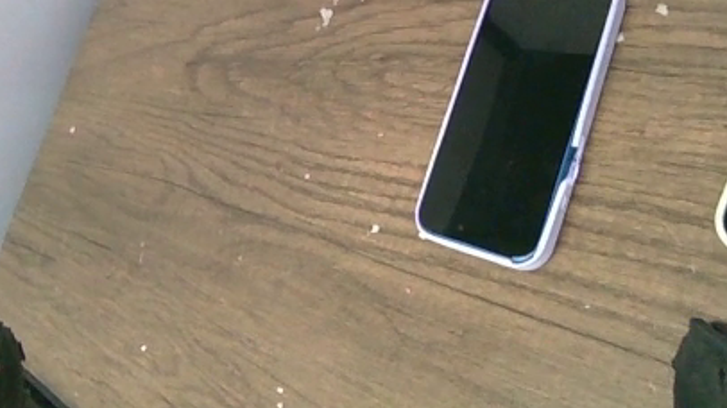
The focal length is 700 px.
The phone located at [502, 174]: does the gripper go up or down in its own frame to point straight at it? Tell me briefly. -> Move the gripper down.
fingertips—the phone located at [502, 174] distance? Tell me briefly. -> approx 264 mm
